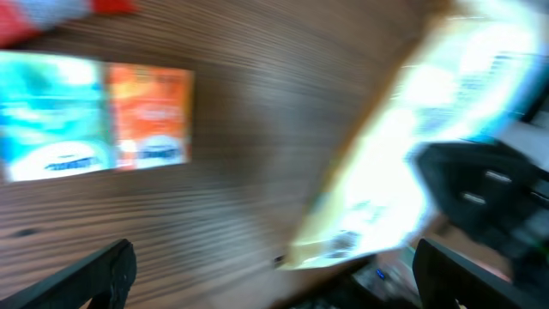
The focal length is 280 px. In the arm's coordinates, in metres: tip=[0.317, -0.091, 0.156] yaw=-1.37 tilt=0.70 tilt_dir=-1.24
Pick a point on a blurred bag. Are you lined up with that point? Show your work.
Blurred bag: at (429, 129)
Going straight down, the gripper lands at: (143, 144)
Gap right in the image ≈ 0.127 m
Gap up in the image ≈ 0.021 m
Image right, in the arm's axes = (cos(yaw), sin(yaw)) = (cos(-1.37), sin(-1.37)) = (0.199, -0.980)
Image up, in the arm's axes = (-sin(yaw), cos(yaw)) = (0.980, 0.199)
Move = gap right · image right + gap up · image up = 0.127 · (0.199, -0.980) + 0.021 · (0.980, 0.199) = (0.046, -0.120) m
New position = tip + move = (0.317, -0.091) + (0.046, -0.120) = (0.363, -0.211) m
Length of the move = √(0.046² + (-0.120)²) = 0.129 m
Lined up (within 0.02 m)? 0.129 ≥ 0.02, so no
